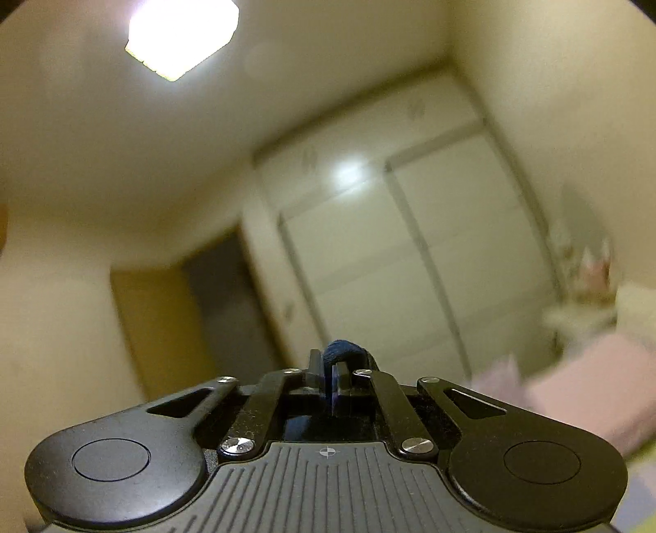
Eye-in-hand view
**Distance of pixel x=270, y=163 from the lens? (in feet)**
Around 7.8 ft.

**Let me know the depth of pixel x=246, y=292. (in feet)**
That's 8.6 ft.

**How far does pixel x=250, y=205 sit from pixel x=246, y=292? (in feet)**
Straight line: 2.5 ft.

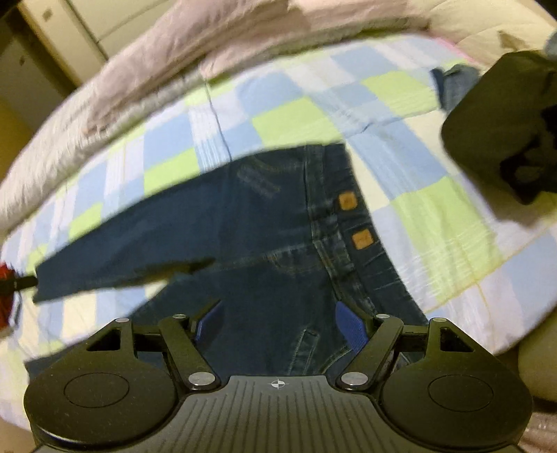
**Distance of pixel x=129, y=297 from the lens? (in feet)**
Around 1.4 ft.

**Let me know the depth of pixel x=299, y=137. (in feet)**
That's 1.6 ft.

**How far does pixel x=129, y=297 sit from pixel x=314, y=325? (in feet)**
Straight line: 1.1 ft.

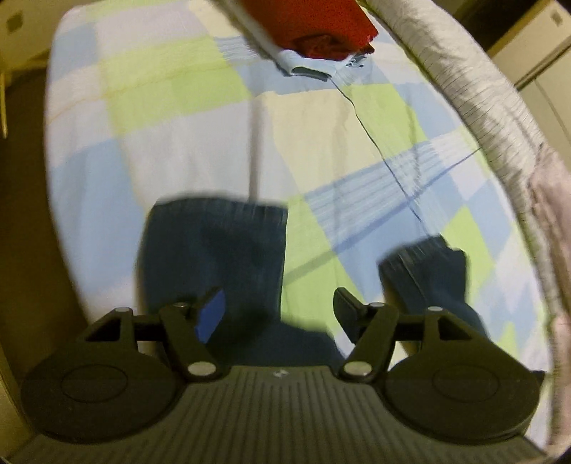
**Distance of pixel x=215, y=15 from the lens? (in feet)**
Around 1.1 ft.

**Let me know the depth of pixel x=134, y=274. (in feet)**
That's 0.7 ft.

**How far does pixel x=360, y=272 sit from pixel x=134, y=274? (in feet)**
Straight line: 0.8 ft.

